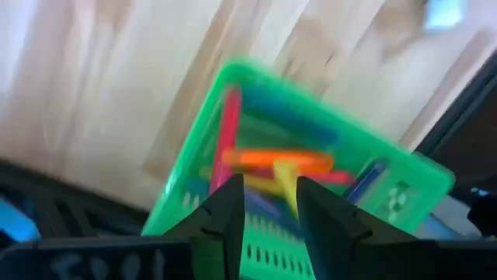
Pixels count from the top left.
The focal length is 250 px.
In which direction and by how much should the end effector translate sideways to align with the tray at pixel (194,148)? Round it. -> Left 4 centimeters
